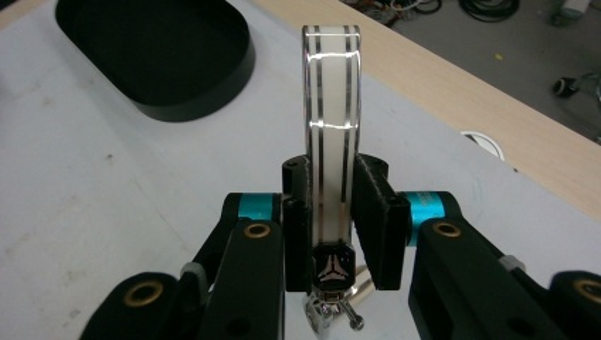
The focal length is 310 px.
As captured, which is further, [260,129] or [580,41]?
[580,41]

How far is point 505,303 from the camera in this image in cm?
4.9

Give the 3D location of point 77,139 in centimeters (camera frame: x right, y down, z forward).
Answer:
(-23.8, -3.2, 32.7)

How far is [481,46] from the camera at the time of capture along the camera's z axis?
1.11 metres

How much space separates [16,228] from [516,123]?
492 mm

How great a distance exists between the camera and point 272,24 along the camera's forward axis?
0.37 m

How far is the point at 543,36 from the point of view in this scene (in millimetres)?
1101

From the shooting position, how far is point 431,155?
275mm

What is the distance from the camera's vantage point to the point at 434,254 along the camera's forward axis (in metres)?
0.06

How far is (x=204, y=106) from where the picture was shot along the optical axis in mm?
305

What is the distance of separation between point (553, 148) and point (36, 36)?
625 millimetres

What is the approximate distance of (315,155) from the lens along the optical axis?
9.6cm

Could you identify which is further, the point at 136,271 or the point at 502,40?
the point at 502,40

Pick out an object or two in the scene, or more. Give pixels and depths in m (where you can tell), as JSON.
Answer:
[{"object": "shiny metal clasp", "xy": [333, 312]}, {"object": "key fob strap", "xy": [330, 128], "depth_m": 0.094}]

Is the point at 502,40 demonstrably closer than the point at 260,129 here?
No

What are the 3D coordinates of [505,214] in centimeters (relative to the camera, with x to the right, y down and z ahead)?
(16.5, 3.6, 24.7)

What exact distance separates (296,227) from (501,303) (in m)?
0.05

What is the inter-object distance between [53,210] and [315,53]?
12.78 inches
